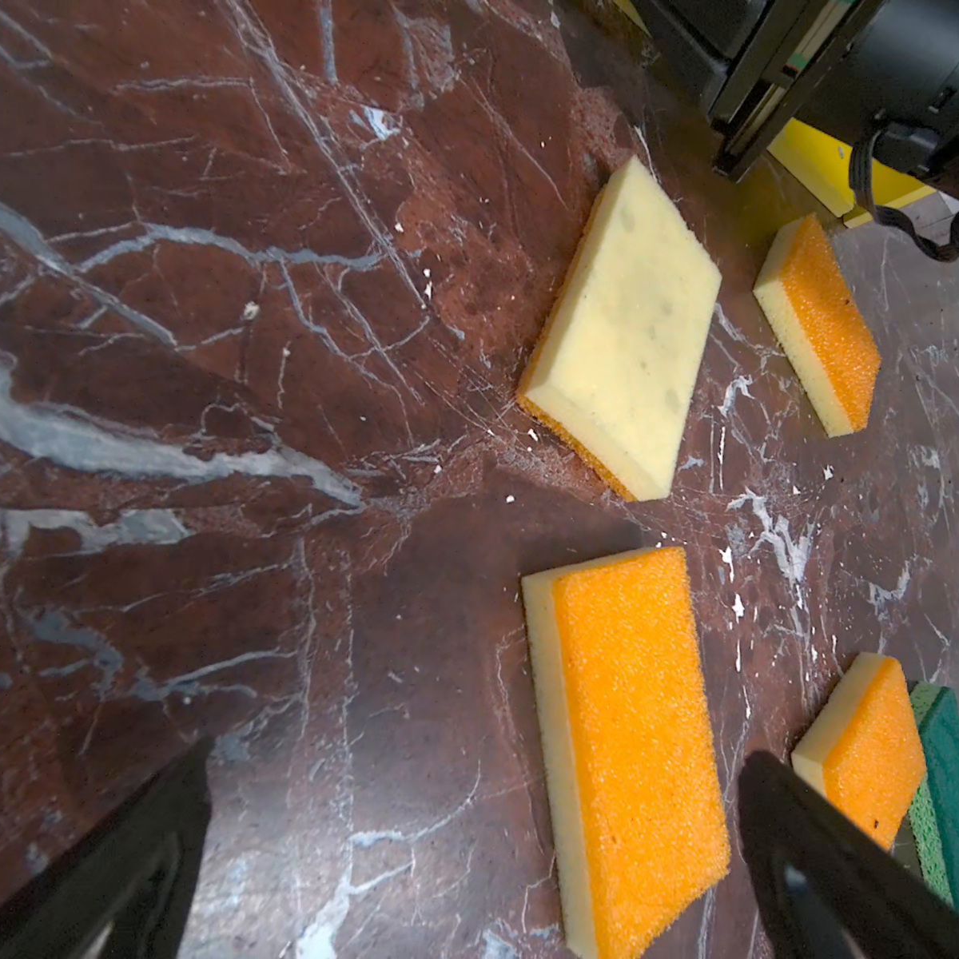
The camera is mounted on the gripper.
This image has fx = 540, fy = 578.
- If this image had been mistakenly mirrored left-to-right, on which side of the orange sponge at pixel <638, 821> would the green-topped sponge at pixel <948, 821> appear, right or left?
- Left.
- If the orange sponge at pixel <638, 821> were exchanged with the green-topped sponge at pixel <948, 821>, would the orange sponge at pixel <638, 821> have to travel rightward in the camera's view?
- Yes.
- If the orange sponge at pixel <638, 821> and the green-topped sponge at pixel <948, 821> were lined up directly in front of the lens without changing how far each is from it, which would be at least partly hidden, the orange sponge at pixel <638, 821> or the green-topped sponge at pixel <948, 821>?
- The green-topped sponge.
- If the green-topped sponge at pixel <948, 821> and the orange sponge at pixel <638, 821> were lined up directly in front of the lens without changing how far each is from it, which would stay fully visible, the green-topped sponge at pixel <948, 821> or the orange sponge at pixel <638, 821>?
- The orange sponge.
